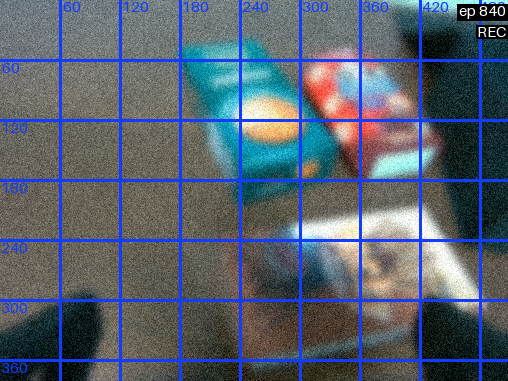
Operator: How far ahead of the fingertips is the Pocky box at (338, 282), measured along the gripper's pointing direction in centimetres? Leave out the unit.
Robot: 9.0
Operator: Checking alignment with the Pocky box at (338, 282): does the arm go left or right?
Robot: right
